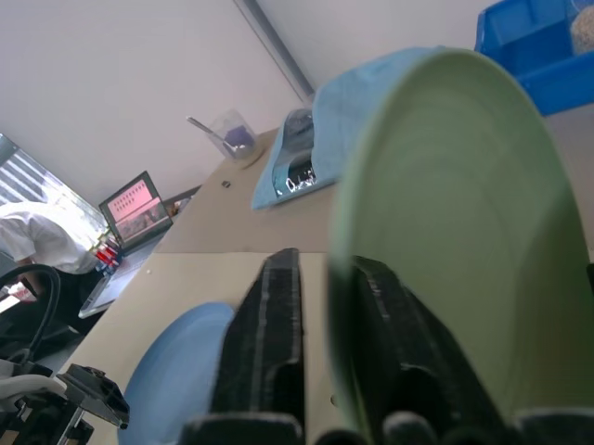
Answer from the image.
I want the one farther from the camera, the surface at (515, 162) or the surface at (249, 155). the surface at (249, 155)
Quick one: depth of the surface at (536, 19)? about 49 cm
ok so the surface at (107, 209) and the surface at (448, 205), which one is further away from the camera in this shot the surface at (107, 209)
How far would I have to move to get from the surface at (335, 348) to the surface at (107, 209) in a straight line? about 136 cm
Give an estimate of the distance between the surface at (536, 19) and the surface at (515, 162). about 47 cm
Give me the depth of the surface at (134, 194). about 122 cm
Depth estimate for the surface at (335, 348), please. about 8 cm
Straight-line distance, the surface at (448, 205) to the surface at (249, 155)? about 72 cm
